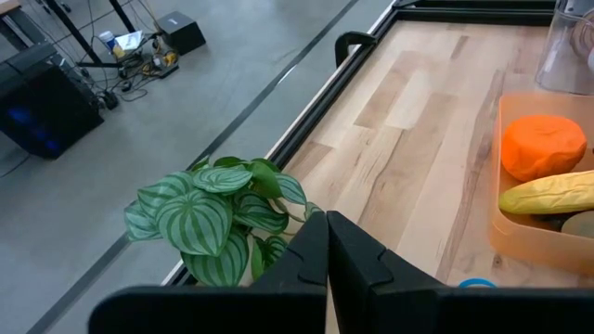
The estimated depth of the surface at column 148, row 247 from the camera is 147 centimetres.
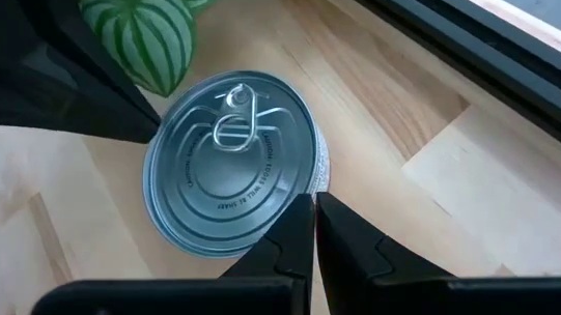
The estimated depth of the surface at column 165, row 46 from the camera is 17 centimetres.
